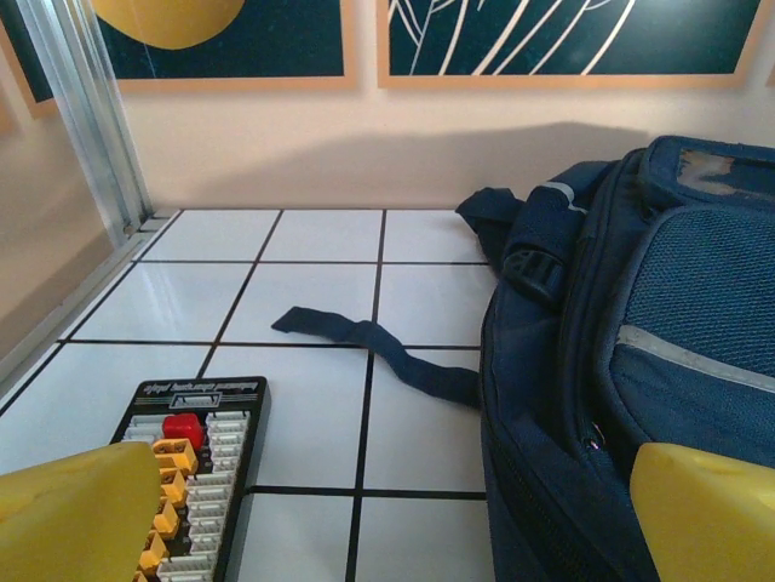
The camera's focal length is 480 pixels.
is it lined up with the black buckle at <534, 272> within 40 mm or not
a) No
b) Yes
a)
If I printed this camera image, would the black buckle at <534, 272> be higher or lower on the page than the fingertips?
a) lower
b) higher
b)
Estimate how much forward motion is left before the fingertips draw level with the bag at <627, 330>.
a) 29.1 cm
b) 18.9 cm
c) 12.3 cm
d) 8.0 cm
d)
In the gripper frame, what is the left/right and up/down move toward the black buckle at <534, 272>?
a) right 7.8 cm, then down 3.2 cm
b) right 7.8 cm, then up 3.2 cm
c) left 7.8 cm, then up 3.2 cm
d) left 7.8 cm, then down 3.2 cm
a)
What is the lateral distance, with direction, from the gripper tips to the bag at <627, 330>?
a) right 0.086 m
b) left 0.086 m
a)
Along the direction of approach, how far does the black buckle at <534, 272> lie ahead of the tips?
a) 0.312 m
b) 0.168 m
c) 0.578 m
b)
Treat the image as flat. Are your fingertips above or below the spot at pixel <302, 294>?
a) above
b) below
b)
